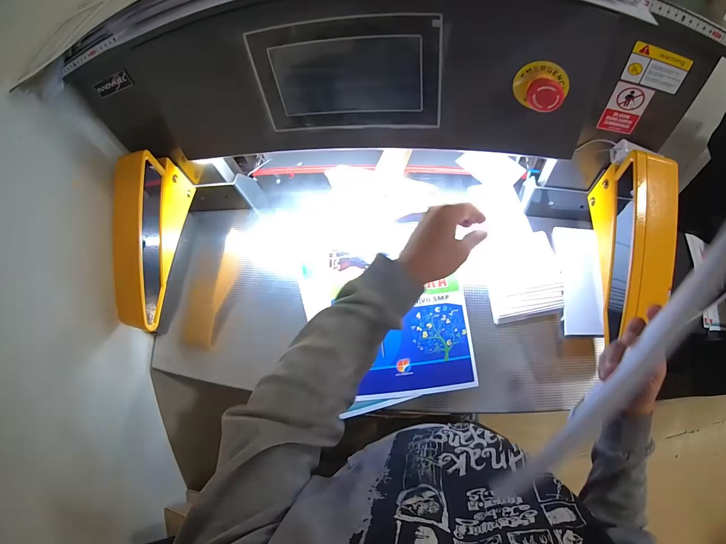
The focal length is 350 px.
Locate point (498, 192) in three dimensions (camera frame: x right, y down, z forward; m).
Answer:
(0.237, -0.142, 0.570)

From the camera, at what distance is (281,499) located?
0.744 feet

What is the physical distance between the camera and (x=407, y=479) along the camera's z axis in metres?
0.276

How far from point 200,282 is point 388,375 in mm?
445

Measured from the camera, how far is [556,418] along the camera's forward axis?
128.0 centimetres

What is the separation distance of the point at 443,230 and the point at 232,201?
435 millimetres

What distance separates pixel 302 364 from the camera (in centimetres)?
34.3

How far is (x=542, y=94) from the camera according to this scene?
10.50 inches

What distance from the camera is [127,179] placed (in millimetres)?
443

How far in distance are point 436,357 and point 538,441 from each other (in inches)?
40.37

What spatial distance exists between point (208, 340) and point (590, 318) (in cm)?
70.6

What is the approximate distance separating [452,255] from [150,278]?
0.612 meters

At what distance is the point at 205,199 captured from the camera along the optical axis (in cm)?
62.7

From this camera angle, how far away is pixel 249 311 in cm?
67.2

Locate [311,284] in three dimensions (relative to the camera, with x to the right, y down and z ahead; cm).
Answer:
(-8.3, 1.9, 55.8)

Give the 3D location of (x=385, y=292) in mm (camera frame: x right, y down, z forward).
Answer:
(23, 21, 356)

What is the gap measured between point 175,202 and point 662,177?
2.438ft

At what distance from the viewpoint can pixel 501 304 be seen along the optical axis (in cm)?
50.1
